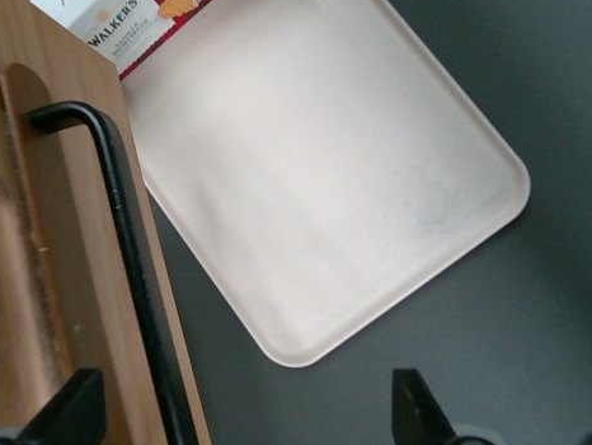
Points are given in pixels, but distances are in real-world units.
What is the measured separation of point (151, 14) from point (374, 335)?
336 mm

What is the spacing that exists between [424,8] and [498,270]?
0.758 feet

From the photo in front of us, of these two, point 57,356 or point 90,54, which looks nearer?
point 57,356

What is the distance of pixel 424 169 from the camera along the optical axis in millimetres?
420

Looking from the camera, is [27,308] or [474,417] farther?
[474,417]

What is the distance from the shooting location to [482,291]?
0.417 metres

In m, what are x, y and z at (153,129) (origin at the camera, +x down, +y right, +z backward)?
(-0.088, -0.135, -0.453)

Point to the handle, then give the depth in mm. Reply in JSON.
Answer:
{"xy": [135, 272], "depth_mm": 178}

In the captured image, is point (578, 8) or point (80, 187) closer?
point (80, 187)

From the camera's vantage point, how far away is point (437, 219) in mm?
419

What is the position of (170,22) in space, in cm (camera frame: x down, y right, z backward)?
(-18.2, -11.3, -43.3)

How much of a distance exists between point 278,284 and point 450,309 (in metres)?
0.148

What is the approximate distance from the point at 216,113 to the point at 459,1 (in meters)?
0.231

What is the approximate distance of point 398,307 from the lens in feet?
1.400

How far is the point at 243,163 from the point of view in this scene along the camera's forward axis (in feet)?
1.451

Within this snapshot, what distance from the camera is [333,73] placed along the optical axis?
0.431m

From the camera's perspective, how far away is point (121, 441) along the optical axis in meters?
0.178

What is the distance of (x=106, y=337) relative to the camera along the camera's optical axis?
19.0cm
